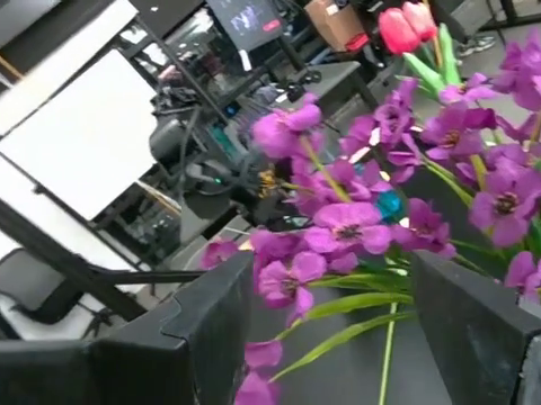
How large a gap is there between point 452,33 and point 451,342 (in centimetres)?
344.5

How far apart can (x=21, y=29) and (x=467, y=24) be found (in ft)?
12.217

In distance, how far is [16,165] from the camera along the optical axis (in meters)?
2.982

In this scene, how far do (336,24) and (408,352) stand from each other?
222.1 cm

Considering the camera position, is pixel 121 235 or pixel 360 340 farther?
pixel 121 235

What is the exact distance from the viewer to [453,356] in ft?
0.257

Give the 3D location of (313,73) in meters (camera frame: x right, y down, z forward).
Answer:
(0.150, -0.439, 1.232)

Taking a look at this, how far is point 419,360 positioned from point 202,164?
0.398 meters

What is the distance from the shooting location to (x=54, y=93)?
2994mm

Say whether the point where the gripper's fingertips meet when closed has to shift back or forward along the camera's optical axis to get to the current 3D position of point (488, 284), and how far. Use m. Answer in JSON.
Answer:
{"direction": "back", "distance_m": 0.032}

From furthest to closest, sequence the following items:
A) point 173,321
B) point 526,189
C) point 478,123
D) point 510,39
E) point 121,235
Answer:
point 121,235, point 510,39, point 478,123, point 526,189, point 173,321

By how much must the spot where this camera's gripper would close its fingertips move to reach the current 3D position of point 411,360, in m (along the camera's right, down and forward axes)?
(0.155, 0.179, 0.330)

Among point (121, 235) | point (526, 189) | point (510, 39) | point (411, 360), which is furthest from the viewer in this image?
point (121, 235)

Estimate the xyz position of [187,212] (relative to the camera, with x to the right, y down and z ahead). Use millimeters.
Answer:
(-298, 35, 1370)

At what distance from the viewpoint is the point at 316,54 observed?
2697mm

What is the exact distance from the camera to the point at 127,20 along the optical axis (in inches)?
123.86

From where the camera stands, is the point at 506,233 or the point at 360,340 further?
the point at 360,340

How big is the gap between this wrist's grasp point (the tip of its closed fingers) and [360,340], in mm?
461

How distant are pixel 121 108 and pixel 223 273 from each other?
10.746 feet

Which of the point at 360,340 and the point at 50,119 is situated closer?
the point at 360,340

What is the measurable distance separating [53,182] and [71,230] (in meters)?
0.480

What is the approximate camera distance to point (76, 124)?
299.5cm

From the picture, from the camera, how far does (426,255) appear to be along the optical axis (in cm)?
9.4

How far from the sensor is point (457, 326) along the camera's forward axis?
77mm

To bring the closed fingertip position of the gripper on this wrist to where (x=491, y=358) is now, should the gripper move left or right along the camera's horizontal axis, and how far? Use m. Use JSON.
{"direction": "right", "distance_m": 0.020}

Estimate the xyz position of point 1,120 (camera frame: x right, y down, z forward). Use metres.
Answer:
(-2.155, -0.659, 3.141)

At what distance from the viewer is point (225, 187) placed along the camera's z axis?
0.549 meters
